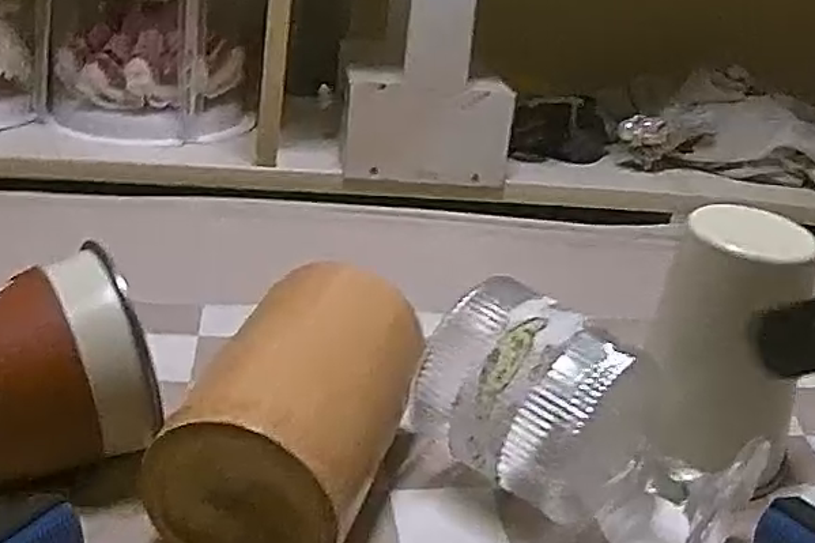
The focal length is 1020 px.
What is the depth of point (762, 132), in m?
0.903
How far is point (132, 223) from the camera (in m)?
0.691
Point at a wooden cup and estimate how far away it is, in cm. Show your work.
Position in the image: (257, 475)
Edges: (206, 373), (373, 478)
Size in the image = √((373 − 206)² + (478 − 373)²) = 197 px
True size ≈ 6.3 cm
Distance = focal length × true size / size in the image = 1020 × 6.3 / 197 = 32.6 cm
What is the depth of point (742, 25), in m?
1.042
